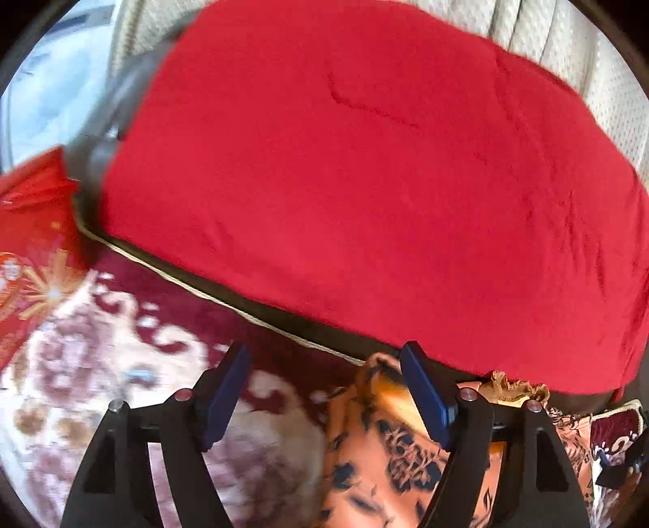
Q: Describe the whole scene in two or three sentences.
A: A large, smooth red piece of fabric fills the upper part of the view, resting against a dark surface with quilted whitish material behind it. Below it are a maroon and cream floral textile and an orange fabric with dark flowers, with a shiny red patterned item at the left. Two dark gripper jaws reach in from the bottom edge.
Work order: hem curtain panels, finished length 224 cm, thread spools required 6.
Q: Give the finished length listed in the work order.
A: The finished length is 224 cm.
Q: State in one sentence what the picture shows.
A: The picture shows a gripper's dark jaws in front of a big red cloth and several patterned fabrics.
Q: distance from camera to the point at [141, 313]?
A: 21.1 cm
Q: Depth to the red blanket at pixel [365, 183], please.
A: 23.9 cm
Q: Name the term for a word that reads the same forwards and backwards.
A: Such a word is called a palindrome.
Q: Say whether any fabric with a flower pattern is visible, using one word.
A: Yes
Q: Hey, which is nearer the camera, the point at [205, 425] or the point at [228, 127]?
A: the point at [205, 425]
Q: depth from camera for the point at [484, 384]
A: 22.1 cm
